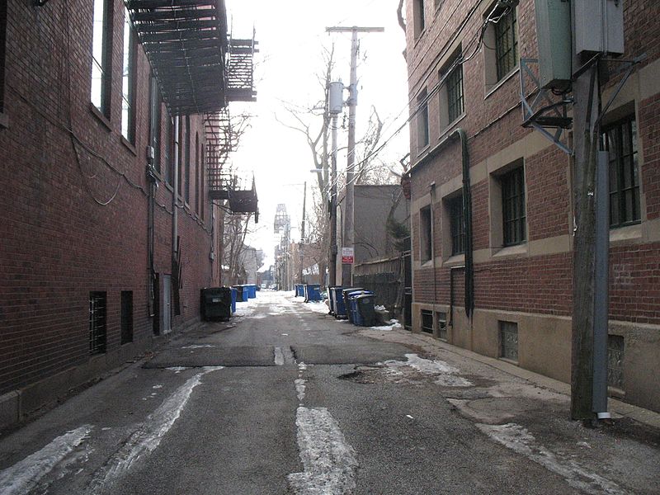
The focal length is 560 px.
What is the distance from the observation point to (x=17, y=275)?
5980 mm

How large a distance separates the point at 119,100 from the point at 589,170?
27.5 feet

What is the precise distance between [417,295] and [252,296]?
123 feet

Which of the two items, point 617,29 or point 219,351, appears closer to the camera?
point 617,29

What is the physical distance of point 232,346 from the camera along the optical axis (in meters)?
12.0

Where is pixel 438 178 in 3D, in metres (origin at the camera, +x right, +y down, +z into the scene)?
(2.62, -1.66, 13.45)

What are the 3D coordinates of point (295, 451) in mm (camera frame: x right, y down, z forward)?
(-290, 1729, 4715)

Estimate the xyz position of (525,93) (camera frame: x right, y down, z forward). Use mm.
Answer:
(3016, -2379, 8609)

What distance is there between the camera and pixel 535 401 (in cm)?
655

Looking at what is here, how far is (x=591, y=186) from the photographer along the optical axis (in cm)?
551

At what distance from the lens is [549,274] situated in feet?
26.5

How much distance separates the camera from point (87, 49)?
8.52m

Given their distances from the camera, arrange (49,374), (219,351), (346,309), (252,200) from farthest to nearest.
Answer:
(252,200) > (346,309) > (219,351) > (49,374)

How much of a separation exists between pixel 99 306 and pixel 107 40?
15.5 feet

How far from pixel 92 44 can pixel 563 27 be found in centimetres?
704

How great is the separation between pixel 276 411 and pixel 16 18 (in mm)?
5162

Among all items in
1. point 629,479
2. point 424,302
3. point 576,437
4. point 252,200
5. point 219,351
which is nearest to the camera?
point 629,479

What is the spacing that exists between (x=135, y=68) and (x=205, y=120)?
28.8ft

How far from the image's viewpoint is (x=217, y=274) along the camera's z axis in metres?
30.0

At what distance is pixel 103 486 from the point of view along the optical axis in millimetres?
3977

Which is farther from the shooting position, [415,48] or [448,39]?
[415,48]

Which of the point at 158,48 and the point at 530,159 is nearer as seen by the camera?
the point at 530,159

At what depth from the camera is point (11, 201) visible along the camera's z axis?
5844 mm
